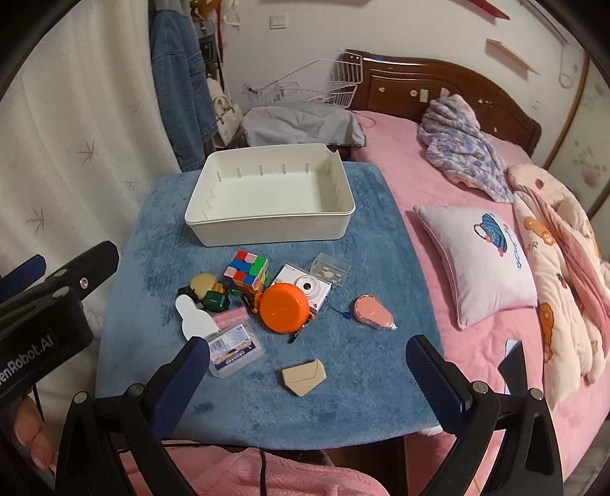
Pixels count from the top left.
hey which is further back, the smooth white plastic bin at <267, 229> or the spot at <419, 207>
spot at <419, 207>

hey which is further back, the spot at <339, 114> or the spot at <262, 387>
spot at <339, 114>

hey which is further back, the spot at <184, 299> or the spot at <158, 204>
spot at <158, 204>

hey which is further back, the spot at <263, 180> or the spot at <361, 131>
spot at <361, 131>

How far are the spot at <419, 207> and the smooth white plastic bin at <267, 229> from each other (centimeters)?
48.0

Tell me how far it is between the spot at <262, 387> and the spot at <263, 180>. (in centimeters)
47.5

